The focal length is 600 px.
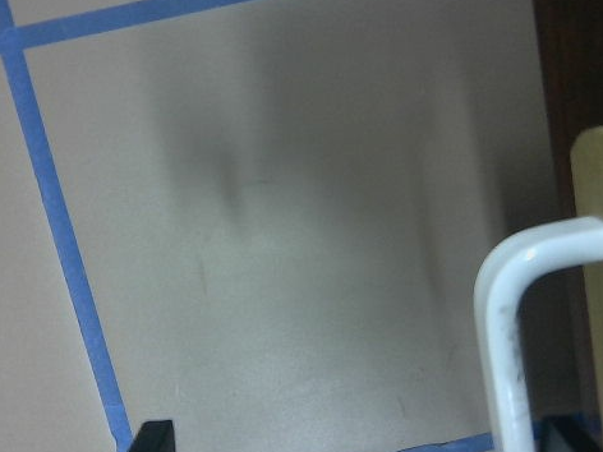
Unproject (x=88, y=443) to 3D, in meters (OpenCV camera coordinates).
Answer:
(-0.115, 0.117, 0.326)

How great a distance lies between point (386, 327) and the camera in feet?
1.024

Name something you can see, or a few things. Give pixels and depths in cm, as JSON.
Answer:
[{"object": "metal handle", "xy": [505, 356], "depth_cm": 17.9}]

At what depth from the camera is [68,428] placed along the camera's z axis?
324 millimetres

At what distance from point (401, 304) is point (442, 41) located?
0.132 meters

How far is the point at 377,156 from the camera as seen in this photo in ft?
0.953

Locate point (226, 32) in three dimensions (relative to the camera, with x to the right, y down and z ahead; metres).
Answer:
(-0.035, -0.090, 0.276)

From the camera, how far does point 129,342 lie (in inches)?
12.30

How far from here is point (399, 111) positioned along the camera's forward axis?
28.5 cm

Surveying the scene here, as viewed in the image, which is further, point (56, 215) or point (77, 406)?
point (77, 406)

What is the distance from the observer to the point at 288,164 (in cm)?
29.1

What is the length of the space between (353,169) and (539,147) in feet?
0.302

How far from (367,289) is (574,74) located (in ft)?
0.505

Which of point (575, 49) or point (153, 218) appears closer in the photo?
point (575, 49)

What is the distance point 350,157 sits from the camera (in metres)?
0.290

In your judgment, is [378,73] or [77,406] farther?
[77,406]

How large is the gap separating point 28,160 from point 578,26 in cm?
24.3

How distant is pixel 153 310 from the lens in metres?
0.308
